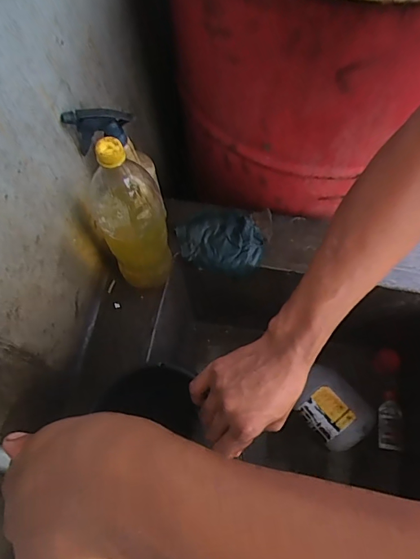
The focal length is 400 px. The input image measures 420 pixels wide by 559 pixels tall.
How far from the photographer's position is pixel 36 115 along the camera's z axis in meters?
0.46

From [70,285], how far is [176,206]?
267 millimetres

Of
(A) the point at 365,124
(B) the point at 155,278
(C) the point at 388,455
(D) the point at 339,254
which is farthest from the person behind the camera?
(C) the point at 388,455

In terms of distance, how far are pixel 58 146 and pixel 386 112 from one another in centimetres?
44.7

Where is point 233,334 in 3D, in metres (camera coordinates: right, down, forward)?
(0.065, 0.155, 1.130)

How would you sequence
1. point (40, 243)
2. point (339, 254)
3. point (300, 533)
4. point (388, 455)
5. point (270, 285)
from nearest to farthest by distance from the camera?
point (300, 533), point (339, 254), point (40, 243), point (270, 285), point (388, 455)

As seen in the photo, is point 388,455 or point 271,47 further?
point 388,455

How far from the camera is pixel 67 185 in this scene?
55.6 cm

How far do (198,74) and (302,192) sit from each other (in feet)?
0.90

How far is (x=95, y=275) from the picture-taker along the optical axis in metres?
0.70

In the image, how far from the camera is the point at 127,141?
58.1 centimetres

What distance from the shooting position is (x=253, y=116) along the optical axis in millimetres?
610

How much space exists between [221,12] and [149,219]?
271 mm

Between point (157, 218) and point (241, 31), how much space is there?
10.08 inches

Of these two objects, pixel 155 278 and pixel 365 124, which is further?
pixel 155 278

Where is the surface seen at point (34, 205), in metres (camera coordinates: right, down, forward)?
(-0.211, -0.089, 0.489)

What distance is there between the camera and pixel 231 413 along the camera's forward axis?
386 millimetres

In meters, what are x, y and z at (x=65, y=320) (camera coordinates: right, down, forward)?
(-0.219, 0.061, 0.613)

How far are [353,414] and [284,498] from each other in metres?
0.88

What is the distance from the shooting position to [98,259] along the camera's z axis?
0.70 metres

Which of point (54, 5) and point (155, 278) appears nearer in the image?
point (54, 5)

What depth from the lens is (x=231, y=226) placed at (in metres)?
0.74

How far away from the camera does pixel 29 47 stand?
43.1cm
